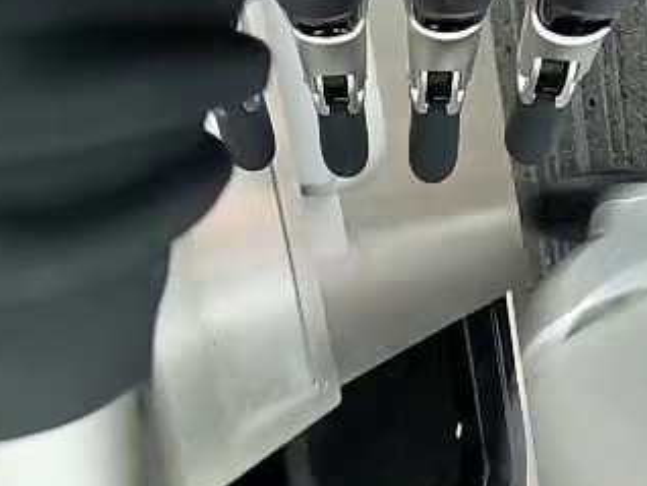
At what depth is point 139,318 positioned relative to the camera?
69mm

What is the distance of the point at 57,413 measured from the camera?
0.068m

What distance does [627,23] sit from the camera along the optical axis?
2.084 feet

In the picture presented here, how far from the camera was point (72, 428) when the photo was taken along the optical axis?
0.070 metres

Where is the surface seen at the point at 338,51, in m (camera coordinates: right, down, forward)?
(0.004, -0.040, 0.134)

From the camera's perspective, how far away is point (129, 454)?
0.079m

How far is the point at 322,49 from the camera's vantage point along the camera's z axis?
5.23 inches

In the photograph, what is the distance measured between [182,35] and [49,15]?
0.012m

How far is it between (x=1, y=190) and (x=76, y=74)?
1.2 cm

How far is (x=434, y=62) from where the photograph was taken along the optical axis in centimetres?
14.1

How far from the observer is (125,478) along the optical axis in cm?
7.9

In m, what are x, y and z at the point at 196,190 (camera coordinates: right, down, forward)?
(-0.013, -0.005, 0.067)

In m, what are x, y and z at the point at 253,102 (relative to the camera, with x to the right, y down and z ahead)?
(-0.015, -0.030, 0.140)

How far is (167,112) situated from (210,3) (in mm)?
11

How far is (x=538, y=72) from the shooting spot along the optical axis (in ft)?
0.478
